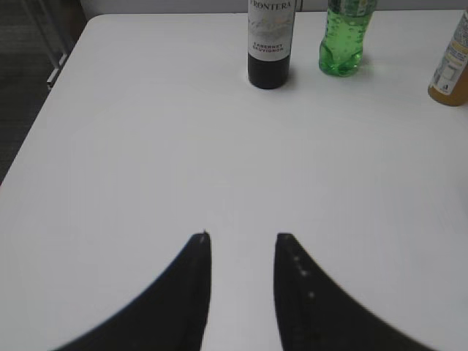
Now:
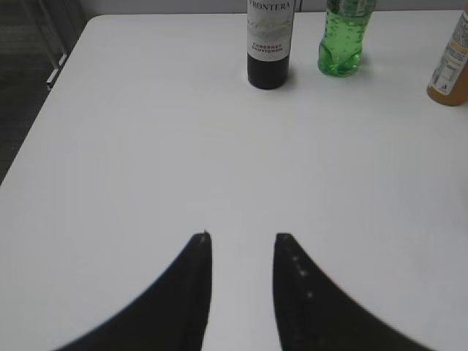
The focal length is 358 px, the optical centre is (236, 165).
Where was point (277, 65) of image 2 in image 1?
[278, 65]
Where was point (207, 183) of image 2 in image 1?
[208, 183]
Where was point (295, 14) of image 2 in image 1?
[296, 13]
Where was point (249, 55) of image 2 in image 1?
[250, 55]
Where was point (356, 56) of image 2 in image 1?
[357, 56]
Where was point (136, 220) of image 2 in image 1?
[136, 220]
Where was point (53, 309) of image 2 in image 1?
[53, 309]
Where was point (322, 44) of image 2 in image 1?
[323, 43]
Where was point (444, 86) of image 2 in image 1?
[446, 86]
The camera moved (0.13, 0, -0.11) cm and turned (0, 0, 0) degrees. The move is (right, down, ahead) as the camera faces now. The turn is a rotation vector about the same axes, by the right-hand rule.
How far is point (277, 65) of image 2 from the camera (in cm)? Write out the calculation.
Match in image 1: (278, 65)
Lens distortion: small
With the camera's turn undone = (278, 65) rotated by (0, 0, 0) degrees = (278, 65)
Parallax in x = 278 - 277 = 1 px, too small to triangulate
Depth by eye ~ 53.5 cm
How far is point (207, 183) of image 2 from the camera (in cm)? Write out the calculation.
Match in image 1: (208, 183)
Lens distortion: small
With the camera's turn undone = (208, 183) rotated by (0, 0, 0) degrees = (208, 183)
Parallax in x = 208 - 207 = 1 px, too small to triangulate
Depth by eye ~ 44.8 cm
